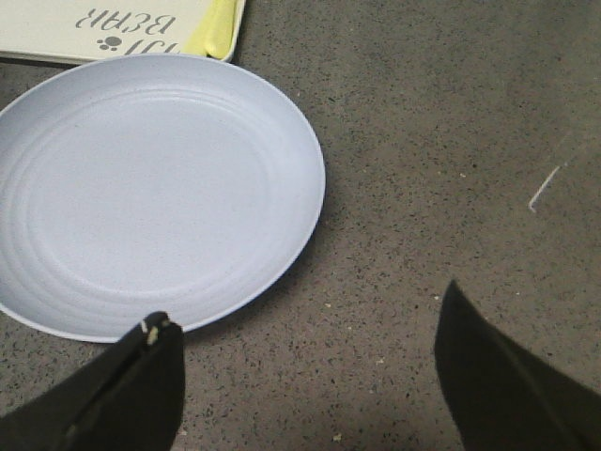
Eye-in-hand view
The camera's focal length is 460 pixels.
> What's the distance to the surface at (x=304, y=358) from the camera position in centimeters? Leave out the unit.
26.3
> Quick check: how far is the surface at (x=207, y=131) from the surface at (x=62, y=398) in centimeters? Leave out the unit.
29.0
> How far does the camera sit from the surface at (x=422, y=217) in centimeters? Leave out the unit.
32.3
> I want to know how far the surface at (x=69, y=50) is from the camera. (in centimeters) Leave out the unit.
39.3
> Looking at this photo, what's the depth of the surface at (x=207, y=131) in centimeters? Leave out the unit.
34.9
